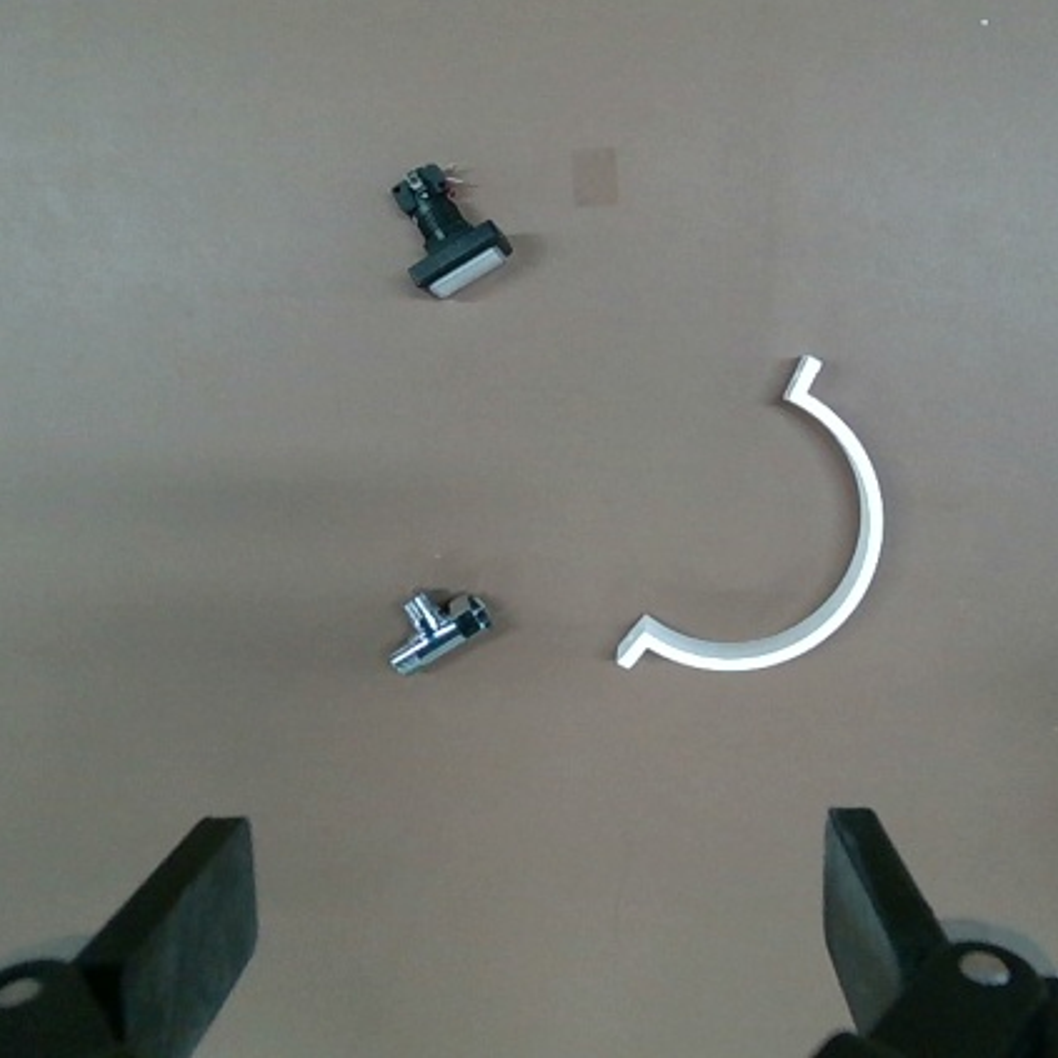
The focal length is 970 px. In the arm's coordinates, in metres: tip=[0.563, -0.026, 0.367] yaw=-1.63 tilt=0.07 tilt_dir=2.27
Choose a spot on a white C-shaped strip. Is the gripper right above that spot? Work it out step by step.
White C-shaped strip: pixel (711, 656)
Going straight down, the gripper lands at: (622, 488)
Offset right in the picture ~ 0.049 m
Offset up in the picture ~ -0.093 m
Picture right, in the arm's axes = (cos(yaw), sin(yaw)) = (cos(-1.63), sin(-1.63)) = (-0.059, -0.998)
Picture up, in the arm's axes = (-sin(yaw), cos(yaw)) = (0.998, -0.059)
Move = offset right * picture right + offset up * picture up = 0.049 * (-0.059, -0.998) + (-0.093) * (0.998, -0.059) = (-0.096, -0.043) m
Goal = tip + move = (0.563, -0.026) + (-0.096, -0.043) = (0.467, -0.069) m
Length of the move = sqrt((-0.096)**2 + (-0.043)**2) = 0.105 m
Lined up (within 0.02 m)? 0.105 >= 0.02, so no
